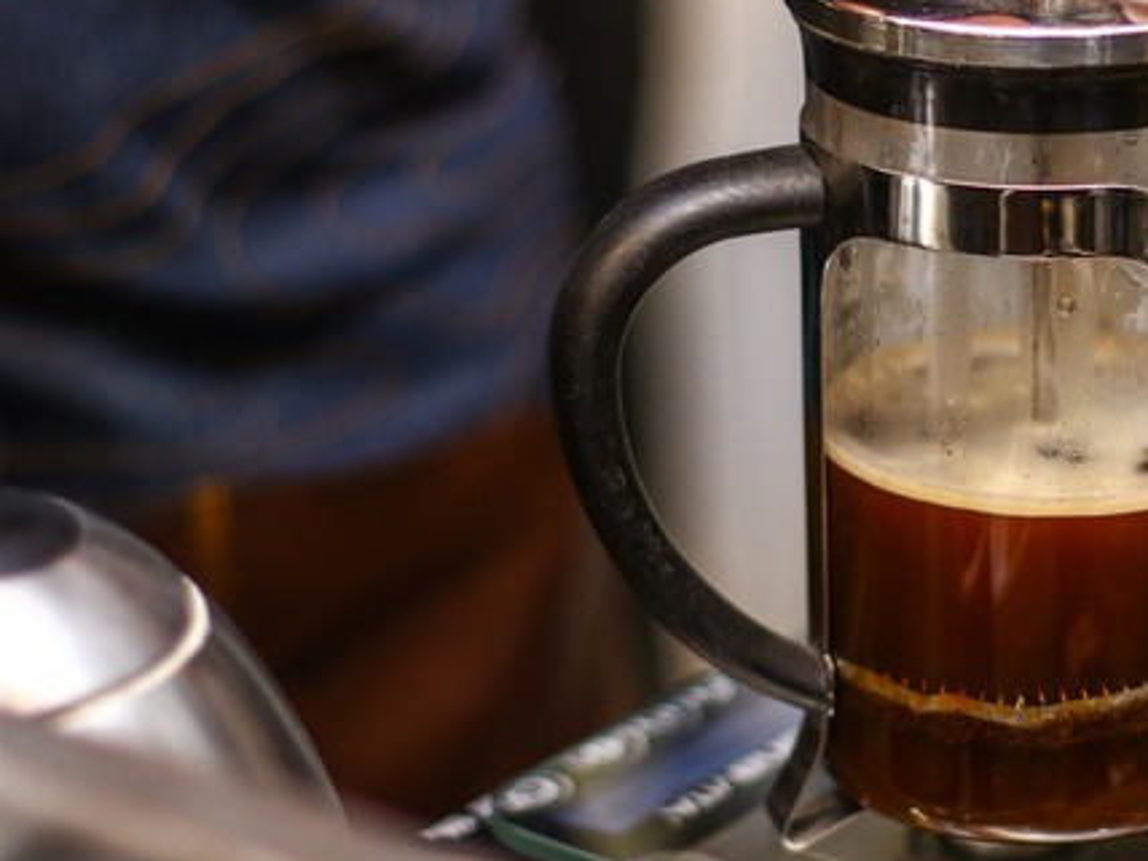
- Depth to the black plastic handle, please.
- 82.1 cm
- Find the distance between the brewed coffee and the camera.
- 82.3 cm
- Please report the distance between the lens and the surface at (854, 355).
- 83.9 cm
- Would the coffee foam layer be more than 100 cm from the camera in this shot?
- No
